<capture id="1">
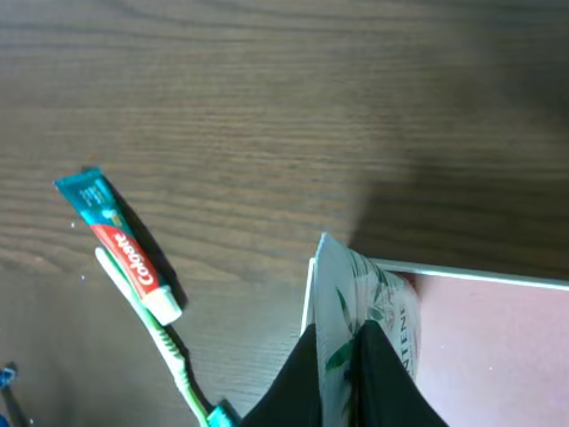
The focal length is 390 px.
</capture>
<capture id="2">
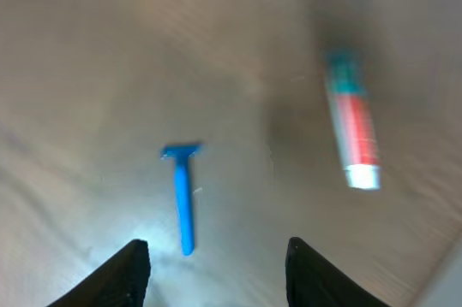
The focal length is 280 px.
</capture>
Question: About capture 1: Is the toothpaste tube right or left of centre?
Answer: Left

